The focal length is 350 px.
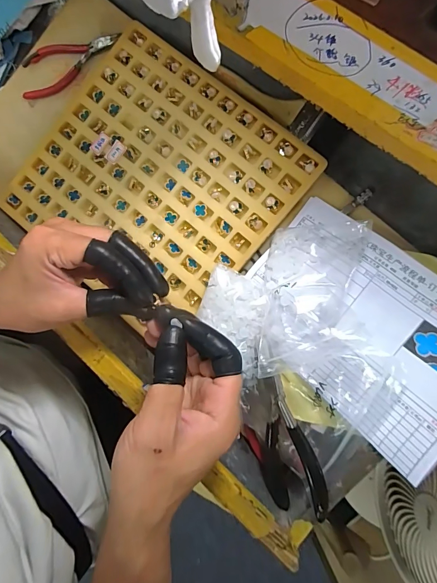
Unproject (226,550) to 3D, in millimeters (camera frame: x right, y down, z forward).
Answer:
(10, 641, 1035)

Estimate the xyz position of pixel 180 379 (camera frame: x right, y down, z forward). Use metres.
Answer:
(-0.026, 0.052, 0.238)

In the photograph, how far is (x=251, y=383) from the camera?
1.215ft

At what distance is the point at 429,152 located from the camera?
238 mm

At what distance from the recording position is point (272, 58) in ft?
0.811

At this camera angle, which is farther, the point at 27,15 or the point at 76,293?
the point at 27,15

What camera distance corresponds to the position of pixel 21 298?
0.249 metres

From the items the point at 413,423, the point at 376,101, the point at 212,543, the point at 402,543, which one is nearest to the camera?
the point at 376,101

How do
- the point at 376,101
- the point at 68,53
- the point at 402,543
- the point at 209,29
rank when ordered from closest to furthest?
the point at 209,29, the point at 376,101, the point at 68,53, the point at 402,543

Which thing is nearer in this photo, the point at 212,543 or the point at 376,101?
the point at 376,101

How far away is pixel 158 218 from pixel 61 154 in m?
0.134

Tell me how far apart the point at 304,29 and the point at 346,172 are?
0.179 metres

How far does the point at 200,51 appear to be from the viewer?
19.7 centimetres

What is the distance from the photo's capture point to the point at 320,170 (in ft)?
1.090

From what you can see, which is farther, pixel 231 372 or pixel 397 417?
pixel 397 417

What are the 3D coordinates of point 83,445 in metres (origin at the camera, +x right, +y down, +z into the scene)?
(-0.146, 0.155, 0.397)

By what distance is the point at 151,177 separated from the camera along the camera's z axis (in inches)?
13.93

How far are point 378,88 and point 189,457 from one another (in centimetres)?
26.4

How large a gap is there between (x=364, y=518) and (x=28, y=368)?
22.83 inches

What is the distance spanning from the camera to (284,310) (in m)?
0.344

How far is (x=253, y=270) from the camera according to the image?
355 millimetres

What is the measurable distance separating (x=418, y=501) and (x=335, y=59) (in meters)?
0.508

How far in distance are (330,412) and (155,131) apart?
1.046 feet
